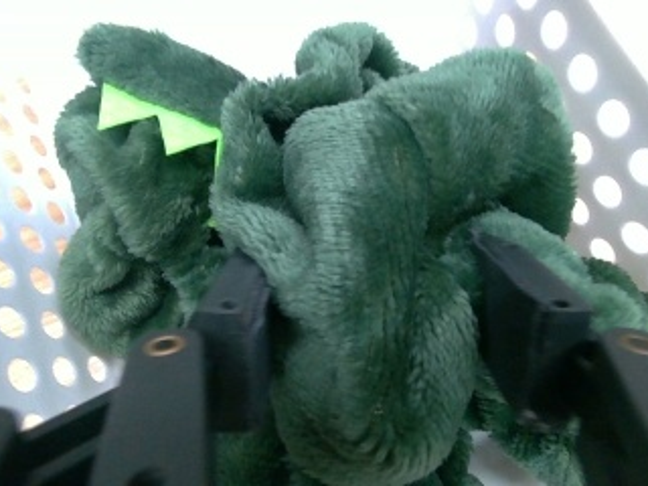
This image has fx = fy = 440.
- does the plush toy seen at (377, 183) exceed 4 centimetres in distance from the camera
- yes
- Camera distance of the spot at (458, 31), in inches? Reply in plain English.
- The depth of the spot at (458, 31) is 6.2 inches.
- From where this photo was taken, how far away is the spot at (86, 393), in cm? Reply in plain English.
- The distance between the lens and the spot at (86, 393) is 12.7 centimetres.
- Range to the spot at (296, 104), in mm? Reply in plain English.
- From the viewpoint of this photo, the spot at (296, 104) is 89 millimetres away.
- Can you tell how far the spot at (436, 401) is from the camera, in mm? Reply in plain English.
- In this image, the depth of the spot at (436, 401) is roughly 73 millimetres.
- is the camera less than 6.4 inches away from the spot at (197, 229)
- yes
